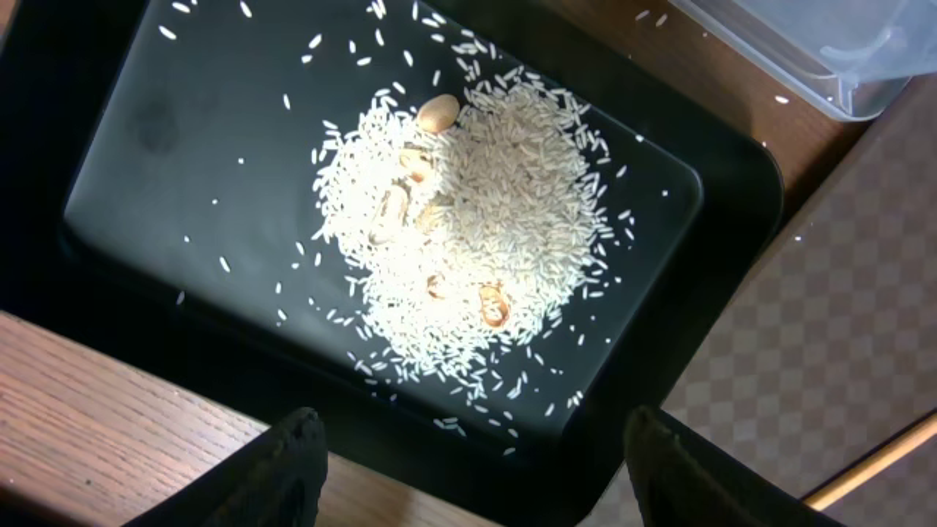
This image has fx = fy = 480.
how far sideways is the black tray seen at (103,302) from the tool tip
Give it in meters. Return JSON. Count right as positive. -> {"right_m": -0.156}
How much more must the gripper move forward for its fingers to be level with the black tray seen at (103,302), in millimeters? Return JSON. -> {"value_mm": 100}
